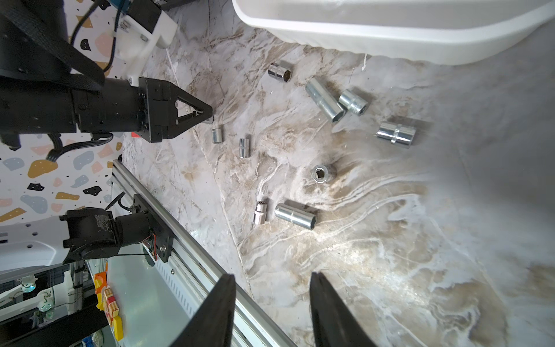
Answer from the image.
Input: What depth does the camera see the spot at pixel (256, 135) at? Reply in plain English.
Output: The z-distance from the camera to the spot at pixel (256, 135) is 26.8 cm.
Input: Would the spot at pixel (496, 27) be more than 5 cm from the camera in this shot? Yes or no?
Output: yes
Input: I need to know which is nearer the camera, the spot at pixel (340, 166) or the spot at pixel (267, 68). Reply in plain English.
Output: Between the spot at pixel (267, 68) and the spot at pixel (340, 166), the nearer to the camera turns out to be the spot at pixel (340, 166).
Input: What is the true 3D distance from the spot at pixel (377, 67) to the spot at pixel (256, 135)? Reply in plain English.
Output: Measured in 3D, the distance from the spot at pixel (377, 67) to the spot at pixel (256, 135) is 15.4 cm.
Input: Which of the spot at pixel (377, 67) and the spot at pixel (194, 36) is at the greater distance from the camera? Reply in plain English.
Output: From the camera's viewpoint, the farther of the spot at pixel (377, 67) and the spot at pixel (194, 36) is the spot at pixel (194, 36).
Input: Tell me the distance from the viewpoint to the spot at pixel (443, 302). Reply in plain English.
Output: The distance between the lens and the spot at pixel (443, 302) is 15.6 cm.
